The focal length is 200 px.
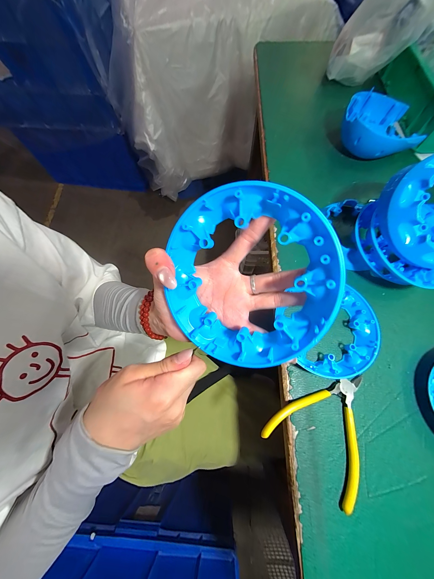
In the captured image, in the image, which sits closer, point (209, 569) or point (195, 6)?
point (209, 569)

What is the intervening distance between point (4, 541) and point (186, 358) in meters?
0.230

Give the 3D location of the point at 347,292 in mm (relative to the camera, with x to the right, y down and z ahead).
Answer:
(192, 4, 289)

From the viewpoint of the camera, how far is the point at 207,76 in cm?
85.4

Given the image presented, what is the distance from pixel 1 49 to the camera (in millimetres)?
825

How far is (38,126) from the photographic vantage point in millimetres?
1116

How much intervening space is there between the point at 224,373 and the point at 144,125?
103.0 cm

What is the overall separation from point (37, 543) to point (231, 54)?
1.320 metres

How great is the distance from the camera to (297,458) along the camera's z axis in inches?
9.38

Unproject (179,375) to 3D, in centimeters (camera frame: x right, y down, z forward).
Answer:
(-3.1, 7.1, 16.2)

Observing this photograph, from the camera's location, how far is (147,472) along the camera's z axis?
37.7 centimetres

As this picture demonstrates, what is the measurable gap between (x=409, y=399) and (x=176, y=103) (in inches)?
47.74

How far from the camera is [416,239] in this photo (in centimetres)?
23.0

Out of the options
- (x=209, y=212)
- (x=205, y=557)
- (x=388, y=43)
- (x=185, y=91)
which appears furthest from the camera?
(x=185, y=91)

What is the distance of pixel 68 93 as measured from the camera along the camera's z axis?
938 millimetres

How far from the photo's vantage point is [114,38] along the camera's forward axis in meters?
0.768

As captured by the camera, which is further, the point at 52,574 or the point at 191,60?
the point at 191,60

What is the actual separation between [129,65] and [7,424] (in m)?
1.132

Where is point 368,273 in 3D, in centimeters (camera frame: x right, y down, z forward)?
(24.8, -2.6, 32.2)

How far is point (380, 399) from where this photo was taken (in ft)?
0.852

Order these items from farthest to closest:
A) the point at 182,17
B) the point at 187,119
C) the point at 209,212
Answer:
the point at 187,119
the point at 182,17
the point at 209,212

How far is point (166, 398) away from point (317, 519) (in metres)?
0.238

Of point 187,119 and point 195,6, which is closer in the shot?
point 195,6
